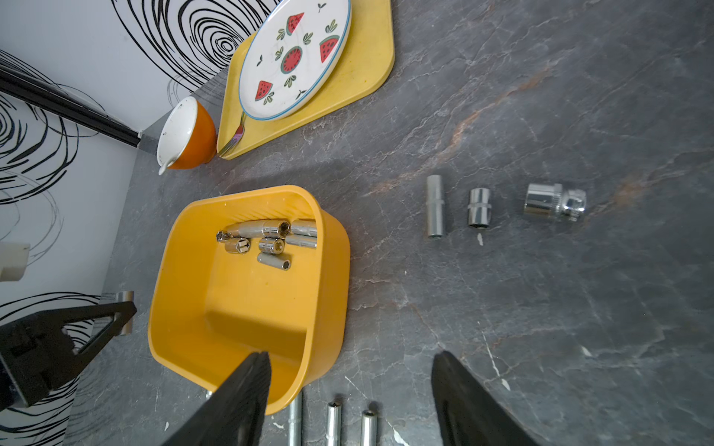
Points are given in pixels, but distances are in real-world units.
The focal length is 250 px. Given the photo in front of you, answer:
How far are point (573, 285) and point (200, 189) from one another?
49.3cm

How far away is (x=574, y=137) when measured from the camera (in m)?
0.173

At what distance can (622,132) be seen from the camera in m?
0.161

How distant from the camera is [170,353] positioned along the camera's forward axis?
26.5 cm

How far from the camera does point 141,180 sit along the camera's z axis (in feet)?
1.967

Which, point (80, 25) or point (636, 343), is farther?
point (80, 25)

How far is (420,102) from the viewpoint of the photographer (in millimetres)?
245

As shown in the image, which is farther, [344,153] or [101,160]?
[101,160]

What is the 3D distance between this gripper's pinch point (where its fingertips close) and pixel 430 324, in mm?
118

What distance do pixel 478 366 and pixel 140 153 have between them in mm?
832

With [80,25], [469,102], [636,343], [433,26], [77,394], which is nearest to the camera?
[636,343]

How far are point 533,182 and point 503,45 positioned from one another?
12.1 cm

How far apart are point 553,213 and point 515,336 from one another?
3.07 inches

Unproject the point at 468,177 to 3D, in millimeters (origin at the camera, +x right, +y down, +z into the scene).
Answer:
(97, -35, 204)

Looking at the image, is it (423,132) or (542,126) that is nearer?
(542,126)

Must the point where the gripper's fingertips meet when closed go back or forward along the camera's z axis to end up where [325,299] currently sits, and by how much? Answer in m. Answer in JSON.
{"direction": "forward", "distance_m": 0.092}

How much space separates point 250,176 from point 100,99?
575mm

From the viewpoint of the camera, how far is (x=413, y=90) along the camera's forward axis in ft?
0.826

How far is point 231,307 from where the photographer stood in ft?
1.024

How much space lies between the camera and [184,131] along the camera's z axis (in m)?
0.448

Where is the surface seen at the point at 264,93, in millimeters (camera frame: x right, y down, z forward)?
(-128, -182, 376)

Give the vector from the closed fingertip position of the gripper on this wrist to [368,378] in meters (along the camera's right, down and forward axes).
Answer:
(0.015, 0.071, 0.113)

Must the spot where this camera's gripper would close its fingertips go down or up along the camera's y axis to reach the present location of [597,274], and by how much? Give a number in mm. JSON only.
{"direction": "up", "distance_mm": 21}

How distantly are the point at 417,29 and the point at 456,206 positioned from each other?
0.628ft

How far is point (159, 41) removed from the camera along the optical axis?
48.4 cm

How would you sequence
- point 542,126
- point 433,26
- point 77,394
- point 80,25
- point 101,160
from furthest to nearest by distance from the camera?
point 101,160
point 77,394
point 80,25
point 433,26
point 542,126

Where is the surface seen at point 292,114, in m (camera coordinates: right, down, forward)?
(-0.076, -0.136, 0.336)
